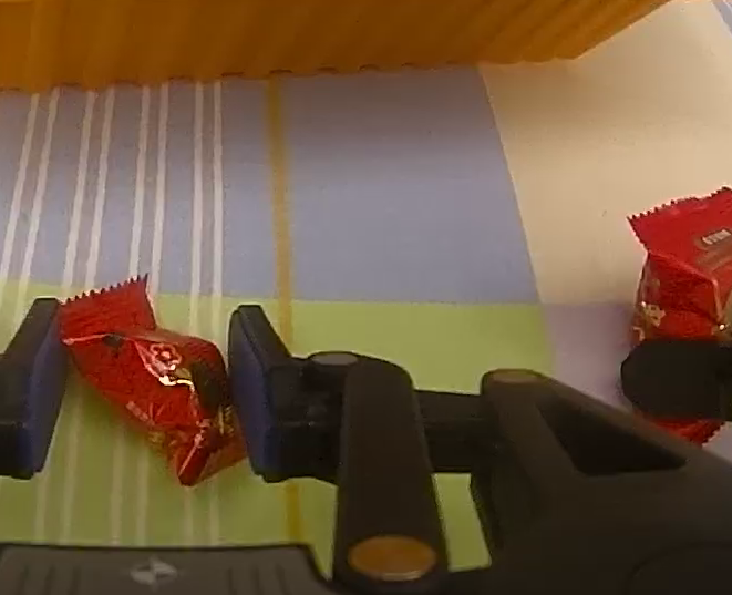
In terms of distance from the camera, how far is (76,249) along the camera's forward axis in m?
0.181

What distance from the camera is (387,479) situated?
81 mm

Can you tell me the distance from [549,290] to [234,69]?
10.6cm

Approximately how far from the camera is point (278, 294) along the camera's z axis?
0.195 metres

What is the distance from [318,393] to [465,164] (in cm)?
14.3

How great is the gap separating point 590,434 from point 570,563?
0.094 ft

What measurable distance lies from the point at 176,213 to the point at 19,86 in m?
0.053

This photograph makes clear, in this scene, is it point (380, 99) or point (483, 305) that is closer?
point (483, 305)

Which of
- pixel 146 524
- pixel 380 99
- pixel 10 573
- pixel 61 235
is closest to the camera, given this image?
pixel 10 573

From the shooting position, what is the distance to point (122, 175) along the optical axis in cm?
19.5

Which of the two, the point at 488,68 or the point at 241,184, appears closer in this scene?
the point at 241,184

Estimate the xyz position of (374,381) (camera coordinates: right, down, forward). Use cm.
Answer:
(0.1, 1.0, 10.3)

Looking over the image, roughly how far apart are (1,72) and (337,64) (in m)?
0.095

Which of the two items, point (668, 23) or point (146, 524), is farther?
point (668, 23)

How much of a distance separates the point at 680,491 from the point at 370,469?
3.1cm

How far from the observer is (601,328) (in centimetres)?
22.5

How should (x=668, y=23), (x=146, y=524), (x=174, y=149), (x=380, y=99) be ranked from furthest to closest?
(x=668, y=23)
(x=380, y=99)
(x=174, y=149)
(x=146, y=524)

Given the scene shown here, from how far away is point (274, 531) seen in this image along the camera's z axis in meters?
0.168

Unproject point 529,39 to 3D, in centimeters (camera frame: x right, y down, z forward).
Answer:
(5.4, -7.7, 24.7)

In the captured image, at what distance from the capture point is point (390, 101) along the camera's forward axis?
0.238 meters

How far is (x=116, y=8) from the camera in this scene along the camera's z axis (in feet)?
0.541

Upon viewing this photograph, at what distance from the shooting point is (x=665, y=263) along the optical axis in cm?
18.9

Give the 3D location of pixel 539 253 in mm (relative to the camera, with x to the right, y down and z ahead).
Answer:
(49, -11, 230)
